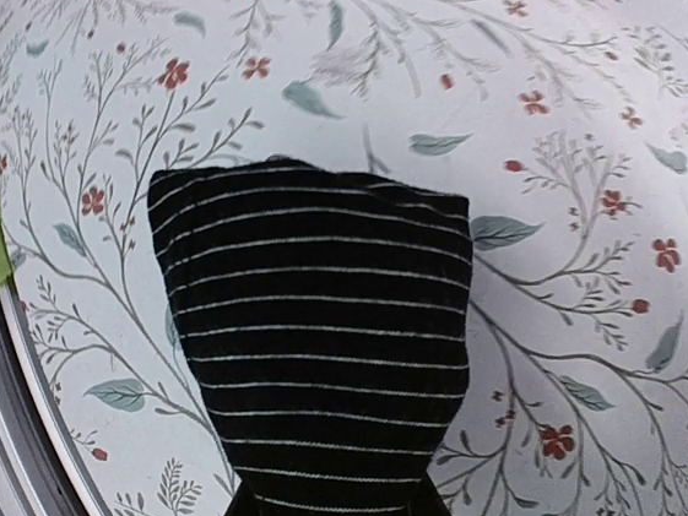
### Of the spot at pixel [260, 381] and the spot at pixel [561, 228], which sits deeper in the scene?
the spot at pixel [561, 228]

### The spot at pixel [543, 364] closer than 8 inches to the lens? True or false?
true

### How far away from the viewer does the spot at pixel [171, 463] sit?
5.9 inches

